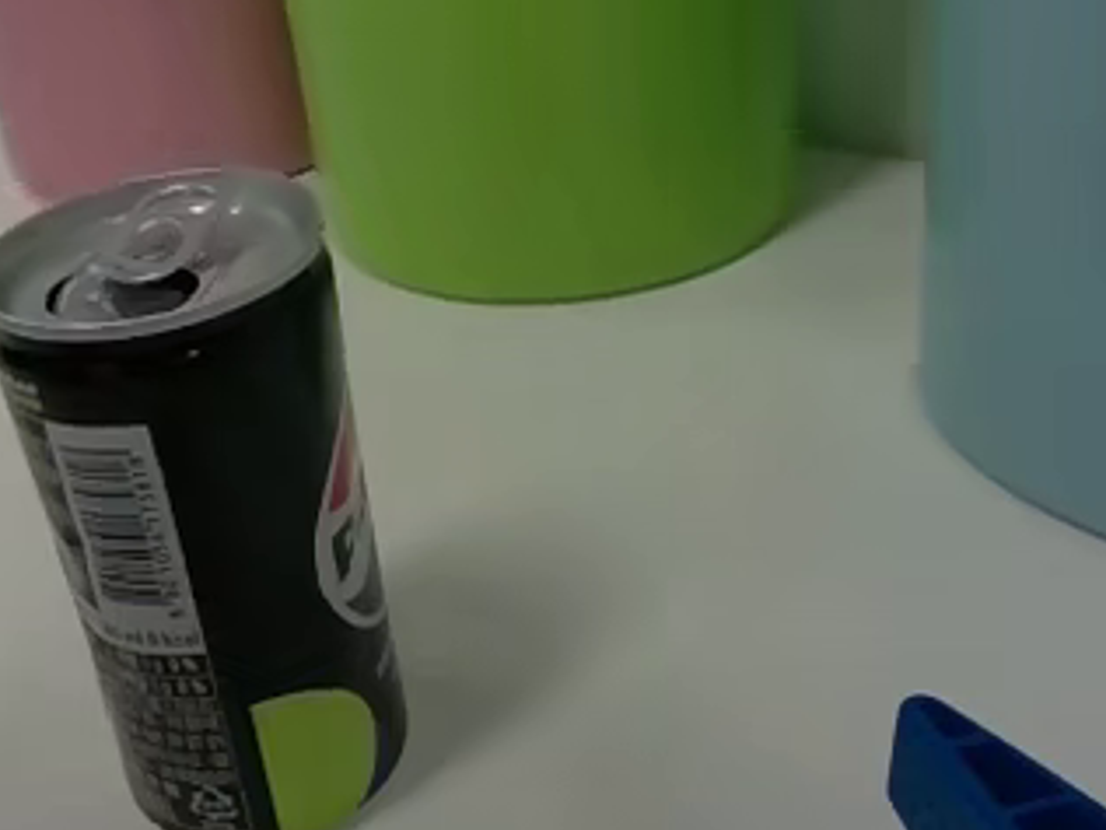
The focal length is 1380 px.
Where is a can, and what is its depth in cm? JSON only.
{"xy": [180, 397], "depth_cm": 18.3}
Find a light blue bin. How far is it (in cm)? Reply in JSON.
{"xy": [1079, 78], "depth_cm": 23.3}
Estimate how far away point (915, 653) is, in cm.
25.1
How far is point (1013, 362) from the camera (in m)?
0.271
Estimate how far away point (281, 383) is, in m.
0.189
